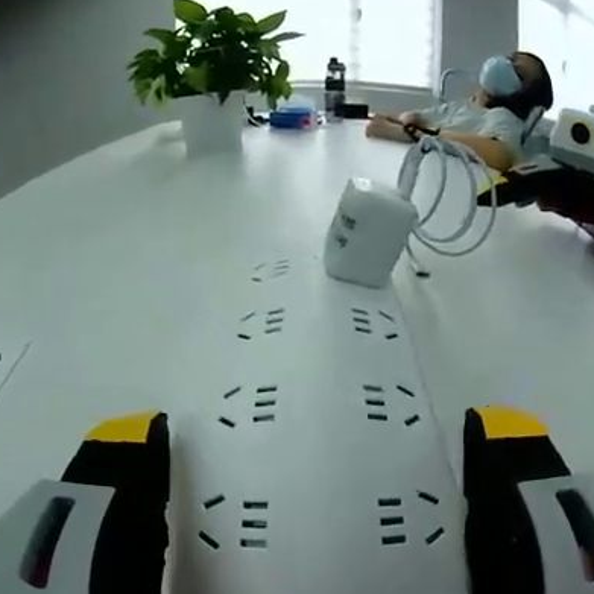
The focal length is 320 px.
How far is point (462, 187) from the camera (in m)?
0.43
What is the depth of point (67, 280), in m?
0.22
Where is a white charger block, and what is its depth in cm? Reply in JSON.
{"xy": [374, 219], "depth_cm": 15.5}
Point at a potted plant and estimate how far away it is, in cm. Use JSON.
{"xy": [222, 55], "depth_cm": 49.6}
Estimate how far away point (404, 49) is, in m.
1.77
